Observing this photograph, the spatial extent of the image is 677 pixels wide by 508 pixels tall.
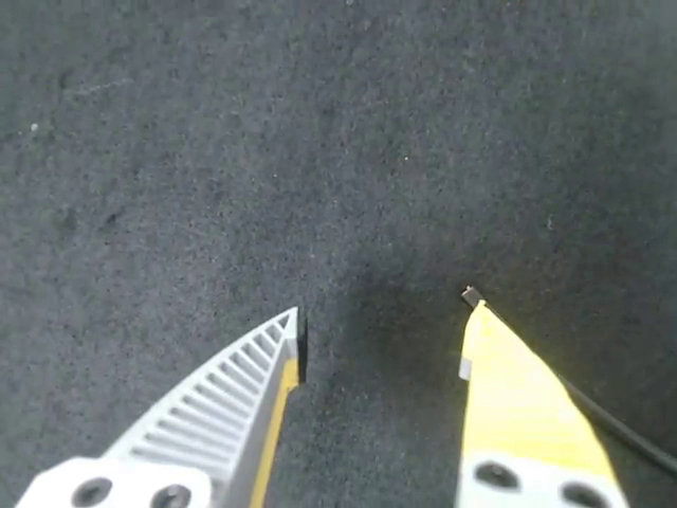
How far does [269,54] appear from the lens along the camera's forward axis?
13.6 cm

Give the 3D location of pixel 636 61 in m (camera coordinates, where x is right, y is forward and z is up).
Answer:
(0.084, 0.134, 0.054)

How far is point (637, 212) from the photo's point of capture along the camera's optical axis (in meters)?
0.136

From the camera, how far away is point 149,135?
138 millimetres

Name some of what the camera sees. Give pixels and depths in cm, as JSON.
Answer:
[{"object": "bare black table", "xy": [211, 126], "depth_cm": 13.7}]

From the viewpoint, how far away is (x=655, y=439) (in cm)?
14.0

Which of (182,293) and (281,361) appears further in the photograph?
(182,293)

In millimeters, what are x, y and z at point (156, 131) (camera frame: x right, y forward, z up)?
(-52, 138, 35)

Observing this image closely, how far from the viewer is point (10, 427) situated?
5.65 inches

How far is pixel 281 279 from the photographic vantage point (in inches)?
5.49

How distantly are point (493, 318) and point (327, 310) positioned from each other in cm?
4.6

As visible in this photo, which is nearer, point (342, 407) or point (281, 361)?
point (281, 361)

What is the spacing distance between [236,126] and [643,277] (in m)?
0.124

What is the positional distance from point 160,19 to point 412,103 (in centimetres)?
7.5

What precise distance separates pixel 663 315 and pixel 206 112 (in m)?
0.144

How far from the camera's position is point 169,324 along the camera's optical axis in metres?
0.141

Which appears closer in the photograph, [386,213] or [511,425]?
[511,425]

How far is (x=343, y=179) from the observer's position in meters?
0.137
